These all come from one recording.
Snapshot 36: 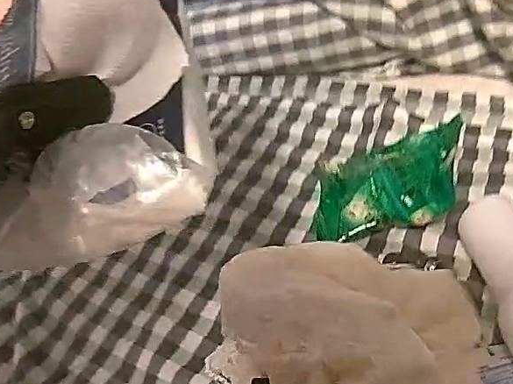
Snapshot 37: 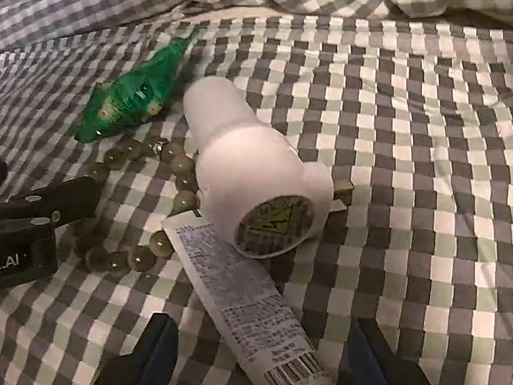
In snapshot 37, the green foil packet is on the left.
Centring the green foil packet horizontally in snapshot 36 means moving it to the left.
